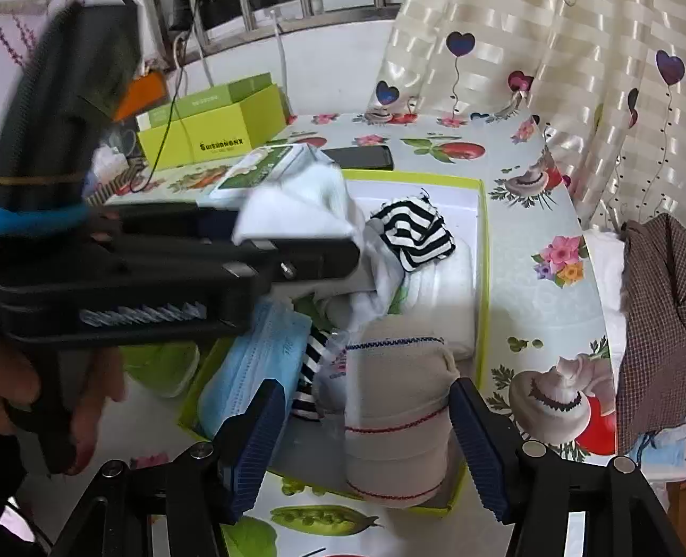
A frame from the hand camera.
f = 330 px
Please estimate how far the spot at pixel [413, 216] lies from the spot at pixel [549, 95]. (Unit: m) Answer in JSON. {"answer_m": 0.433}
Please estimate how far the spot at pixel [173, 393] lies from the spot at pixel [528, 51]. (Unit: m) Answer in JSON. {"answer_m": 0.603}
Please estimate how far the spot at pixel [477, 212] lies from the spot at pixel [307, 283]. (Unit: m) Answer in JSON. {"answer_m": 0.234}
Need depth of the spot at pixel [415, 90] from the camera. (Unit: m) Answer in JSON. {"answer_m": 0.488}
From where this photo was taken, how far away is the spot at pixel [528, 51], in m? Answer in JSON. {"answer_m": 0.350}
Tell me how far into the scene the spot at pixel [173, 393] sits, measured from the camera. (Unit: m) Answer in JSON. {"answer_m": 0.197}
